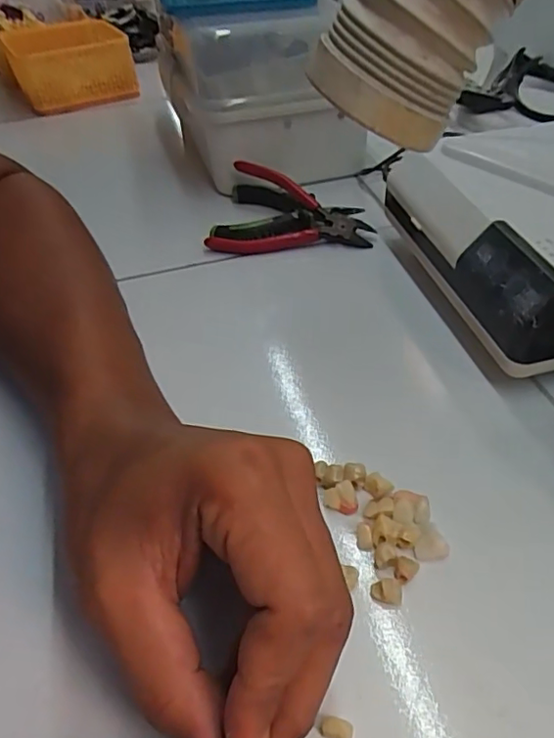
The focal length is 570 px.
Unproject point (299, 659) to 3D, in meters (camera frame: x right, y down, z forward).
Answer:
(0.007, 0.084, 0.161)

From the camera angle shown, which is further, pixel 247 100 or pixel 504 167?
pixel 247 100

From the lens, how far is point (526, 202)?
0.340 m

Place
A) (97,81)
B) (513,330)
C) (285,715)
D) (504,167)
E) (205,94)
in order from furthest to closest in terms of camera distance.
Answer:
(97,81)
(205,94)
(504,167)
(513,330)
(285,715)

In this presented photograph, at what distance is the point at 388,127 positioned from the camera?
0.221 metres

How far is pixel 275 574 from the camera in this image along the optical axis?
0.162 metres

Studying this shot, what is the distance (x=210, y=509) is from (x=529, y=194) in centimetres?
28.2

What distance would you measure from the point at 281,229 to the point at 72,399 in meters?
0.242

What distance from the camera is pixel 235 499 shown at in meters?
0.175

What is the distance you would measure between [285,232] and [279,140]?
0.092 meters

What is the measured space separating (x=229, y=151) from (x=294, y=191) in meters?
0.060

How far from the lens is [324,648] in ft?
0.561

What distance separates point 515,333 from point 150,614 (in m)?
0.213

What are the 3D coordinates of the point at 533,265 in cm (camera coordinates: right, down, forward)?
(13.4, -5.4, 28.6)

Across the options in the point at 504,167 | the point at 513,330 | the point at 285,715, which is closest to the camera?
the point at 285,715

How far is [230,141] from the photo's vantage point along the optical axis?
18.27 inches

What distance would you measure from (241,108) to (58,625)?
380 mm

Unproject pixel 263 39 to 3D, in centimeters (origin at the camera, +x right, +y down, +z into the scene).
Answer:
(-0.8, -26.3, 47.0)

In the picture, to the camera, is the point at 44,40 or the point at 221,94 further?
the point at 44,40

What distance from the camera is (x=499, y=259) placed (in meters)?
0.302

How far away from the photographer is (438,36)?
20.2 centimetres

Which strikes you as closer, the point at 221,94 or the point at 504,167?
the point at 504,167

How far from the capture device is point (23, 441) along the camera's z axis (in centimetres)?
32.5
